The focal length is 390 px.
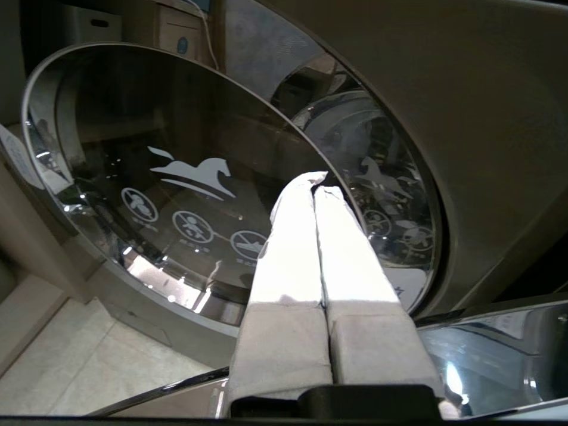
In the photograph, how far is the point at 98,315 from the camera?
0.97m

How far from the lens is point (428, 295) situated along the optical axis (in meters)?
0.41

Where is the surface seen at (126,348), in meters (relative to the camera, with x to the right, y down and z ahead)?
(-0.382, 0.329, 0.921)

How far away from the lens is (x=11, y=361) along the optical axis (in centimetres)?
88.7

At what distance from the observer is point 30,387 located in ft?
2.80

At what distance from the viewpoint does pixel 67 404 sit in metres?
0.84

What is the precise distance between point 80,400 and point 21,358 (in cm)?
19.1

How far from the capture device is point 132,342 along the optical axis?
3.053ft

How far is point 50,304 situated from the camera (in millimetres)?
924

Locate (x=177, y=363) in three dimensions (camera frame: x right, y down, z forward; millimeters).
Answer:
(-255, 359, 908)

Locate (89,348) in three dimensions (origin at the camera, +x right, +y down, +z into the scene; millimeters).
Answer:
(-472, 328, 916)

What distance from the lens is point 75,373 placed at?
0.88m

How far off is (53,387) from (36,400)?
4.0cm

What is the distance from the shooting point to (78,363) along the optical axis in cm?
89.1
